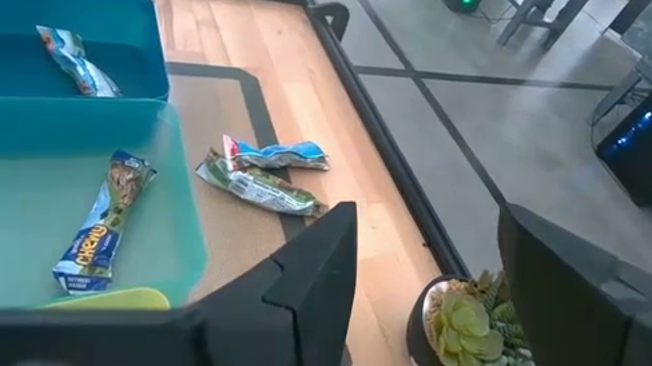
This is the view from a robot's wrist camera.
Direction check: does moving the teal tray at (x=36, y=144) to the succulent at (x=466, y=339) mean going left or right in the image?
right
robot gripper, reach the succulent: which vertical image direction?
down
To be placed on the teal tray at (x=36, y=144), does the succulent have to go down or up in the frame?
up
